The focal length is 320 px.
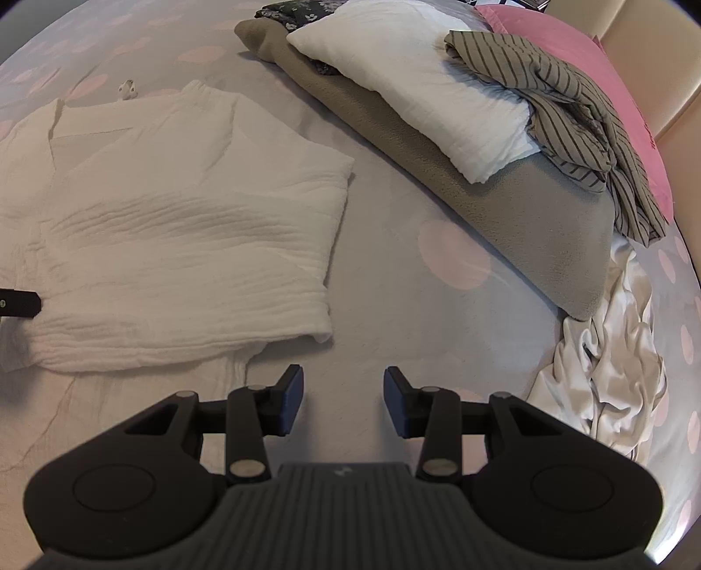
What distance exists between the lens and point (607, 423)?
20.8 centimetres

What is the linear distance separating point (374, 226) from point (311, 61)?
0.725 feet

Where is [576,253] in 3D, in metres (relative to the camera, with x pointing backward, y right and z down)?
(-0.245, 0.212, -0.038)

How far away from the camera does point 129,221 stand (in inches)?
8.63

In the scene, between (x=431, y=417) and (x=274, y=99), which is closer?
(x=431, y=417)

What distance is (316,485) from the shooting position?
5.2 centimetres

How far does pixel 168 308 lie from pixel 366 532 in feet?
0.644

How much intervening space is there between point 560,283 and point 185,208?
12.87 inches

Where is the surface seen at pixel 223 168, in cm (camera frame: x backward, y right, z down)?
(-26.5, -10.8, -11.3)

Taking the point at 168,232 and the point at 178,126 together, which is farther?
the point at 178,126

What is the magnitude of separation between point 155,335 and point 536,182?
33.6cm

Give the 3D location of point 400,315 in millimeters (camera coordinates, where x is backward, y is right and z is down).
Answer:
(-239, 41, 15)

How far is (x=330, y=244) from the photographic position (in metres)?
0.244

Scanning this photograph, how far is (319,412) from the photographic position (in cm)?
20.0

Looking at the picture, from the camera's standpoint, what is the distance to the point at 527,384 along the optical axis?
234 mm

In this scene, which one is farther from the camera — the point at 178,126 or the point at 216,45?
the point at 216,45

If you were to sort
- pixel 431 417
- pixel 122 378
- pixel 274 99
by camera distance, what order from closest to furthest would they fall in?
pixel 431 417 < pixel 122 378 < pixel 274 99

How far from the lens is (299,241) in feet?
0.739

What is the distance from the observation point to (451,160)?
26.2cm

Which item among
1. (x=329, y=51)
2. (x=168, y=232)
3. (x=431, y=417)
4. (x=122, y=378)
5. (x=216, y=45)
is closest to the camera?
(x=431, y=417)

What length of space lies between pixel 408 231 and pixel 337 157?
9.9 cm

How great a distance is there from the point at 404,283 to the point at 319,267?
69mm

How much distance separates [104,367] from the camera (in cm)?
17.3
